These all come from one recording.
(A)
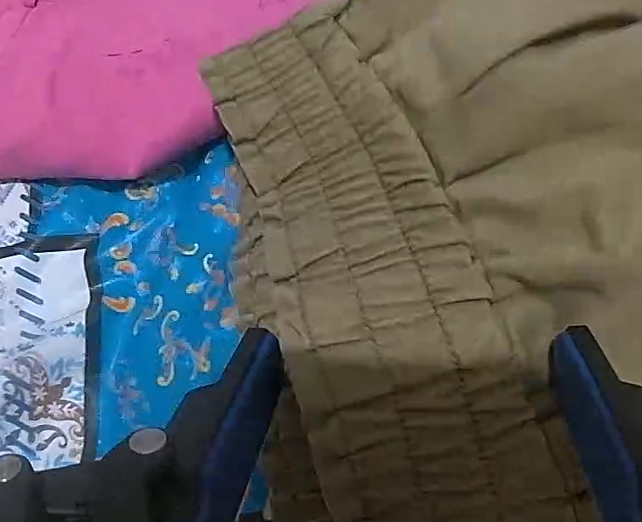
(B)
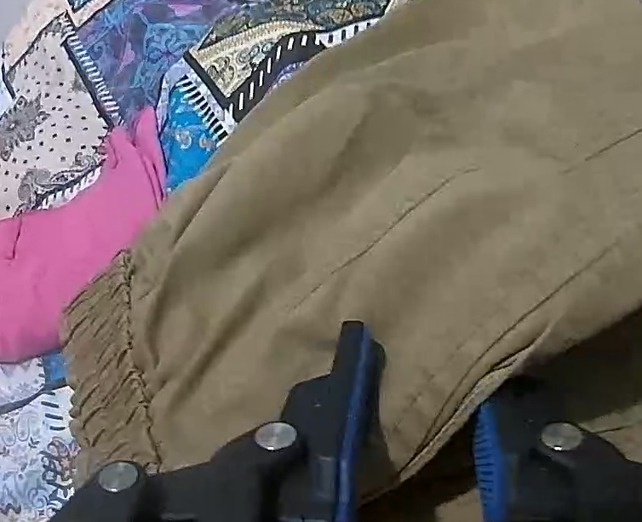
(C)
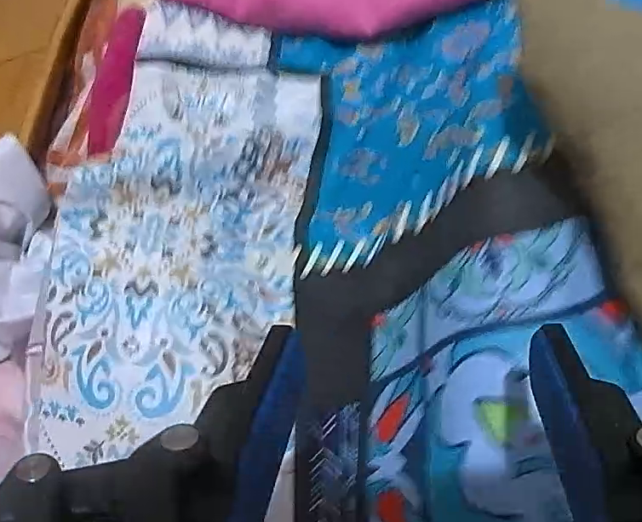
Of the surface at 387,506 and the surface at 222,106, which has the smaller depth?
The surface at 387,506.

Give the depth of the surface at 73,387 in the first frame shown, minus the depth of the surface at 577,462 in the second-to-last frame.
0.133 m.

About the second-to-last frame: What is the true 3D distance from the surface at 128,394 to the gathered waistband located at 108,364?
Around 0.022 m.

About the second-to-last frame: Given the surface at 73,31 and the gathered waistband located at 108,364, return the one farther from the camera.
The surface at 73,31.

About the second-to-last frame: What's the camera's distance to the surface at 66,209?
Around 0.457 m.

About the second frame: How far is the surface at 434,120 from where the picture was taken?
Around 0.193 m.

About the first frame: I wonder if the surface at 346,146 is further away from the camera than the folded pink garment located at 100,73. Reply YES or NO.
NO.

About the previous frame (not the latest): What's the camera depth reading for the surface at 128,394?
Around 0.174 m.

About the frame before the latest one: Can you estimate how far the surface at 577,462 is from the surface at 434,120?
Around 0.150 m.

